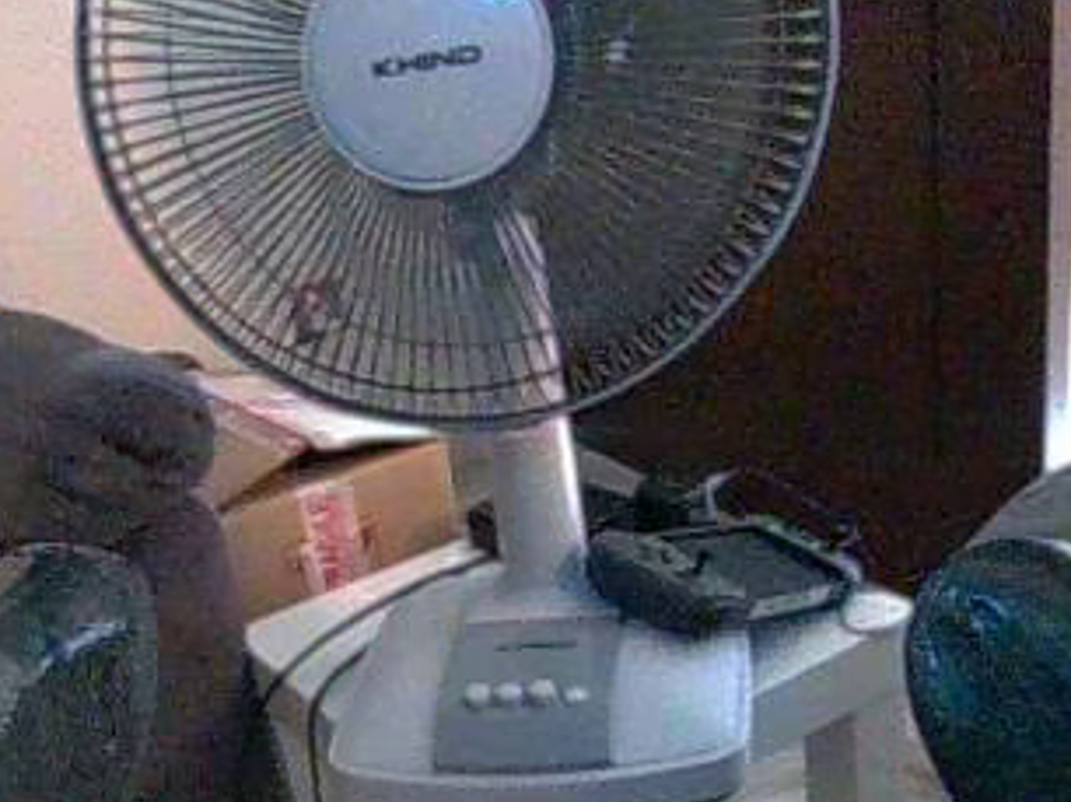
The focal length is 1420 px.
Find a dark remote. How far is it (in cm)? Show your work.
Location: (659, 583)
Edges: (589, 561), (746, 609)
Size in pixels = √((746 − 589)² + (609 − 561)²) = 164 px
Real size ≈ 9.6 cm
Depth = focal length × real size / size in pixels = 1420 × 9.6 / 164 = 83.1 cm
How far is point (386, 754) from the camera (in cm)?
78.8
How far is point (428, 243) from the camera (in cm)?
66.9
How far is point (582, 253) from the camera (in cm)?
67.5
